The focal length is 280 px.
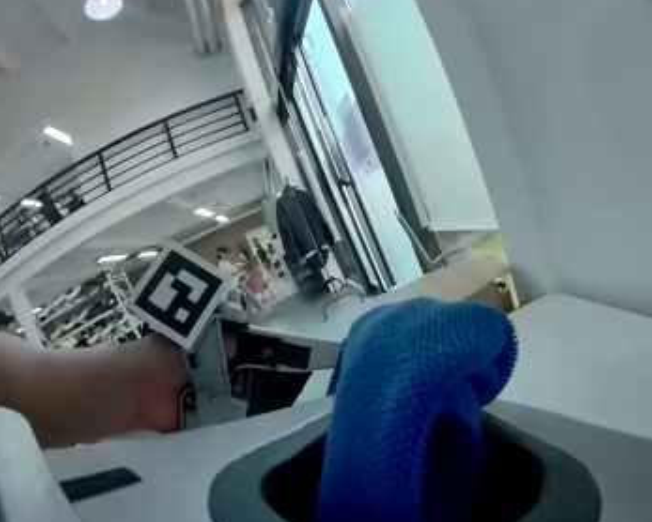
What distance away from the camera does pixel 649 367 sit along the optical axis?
16.3cm

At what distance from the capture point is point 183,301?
0.217m

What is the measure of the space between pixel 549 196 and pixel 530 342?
0.226 m

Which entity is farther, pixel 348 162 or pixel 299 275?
pixel 299 275

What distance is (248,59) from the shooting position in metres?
3.524

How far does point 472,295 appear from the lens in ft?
1.427

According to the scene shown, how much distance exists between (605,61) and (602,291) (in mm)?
328

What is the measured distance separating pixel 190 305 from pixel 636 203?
478 millimetres

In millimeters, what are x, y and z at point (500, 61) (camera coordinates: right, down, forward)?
(240, -304, 311)

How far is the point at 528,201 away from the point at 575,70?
21.4 cm

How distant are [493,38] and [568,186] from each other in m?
0.255

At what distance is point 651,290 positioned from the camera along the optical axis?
212mm

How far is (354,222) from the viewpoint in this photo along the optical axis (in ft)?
7.421

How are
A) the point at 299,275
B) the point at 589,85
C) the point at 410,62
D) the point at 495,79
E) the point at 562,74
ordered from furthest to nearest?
the point at 299,275, the point at 410,62, the point at 495,79, the point at 562,74, the point at 589,85

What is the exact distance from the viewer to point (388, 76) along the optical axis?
3.783 feet

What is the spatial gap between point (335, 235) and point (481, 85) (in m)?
2.973

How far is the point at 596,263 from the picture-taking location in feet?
0.950

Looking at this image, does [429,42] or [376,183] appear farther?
[376,183]

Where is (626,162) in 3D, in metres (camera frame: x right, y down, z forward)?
(0.343, -0.121, 0.201)

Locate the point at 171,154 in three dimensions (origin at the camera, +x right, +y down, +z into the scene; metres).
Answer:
(-2.586, -1.676, 4.505)

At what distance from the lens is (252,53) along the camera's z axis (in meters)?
3.517

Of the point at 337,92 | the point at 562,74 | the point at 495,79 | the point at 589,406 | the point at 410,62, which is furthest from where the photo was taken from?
the point at 337,92

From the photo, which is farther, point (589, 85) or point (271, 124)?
point (271, 124)
